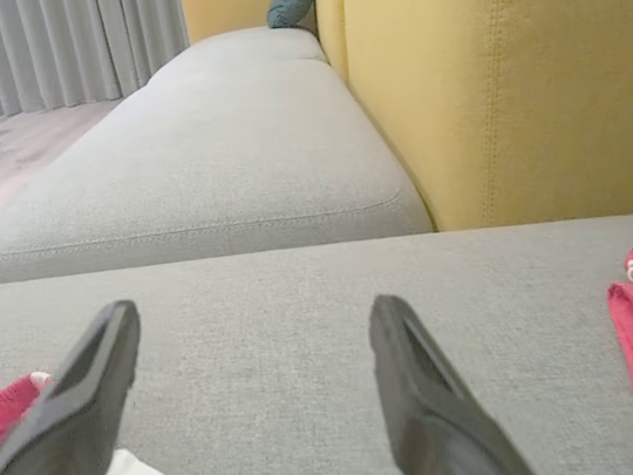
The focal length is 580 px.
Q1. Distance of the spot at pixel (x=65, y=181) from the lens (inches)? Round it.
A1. About 29 in.

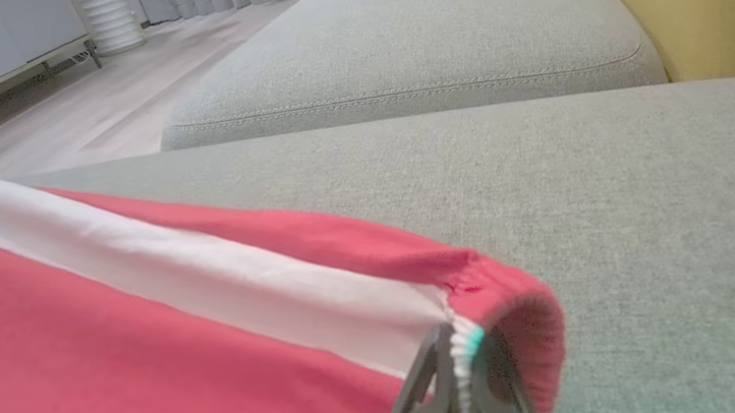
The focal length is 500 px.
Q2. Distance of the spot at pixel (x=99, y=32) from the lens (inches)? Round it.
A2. About 129 in.

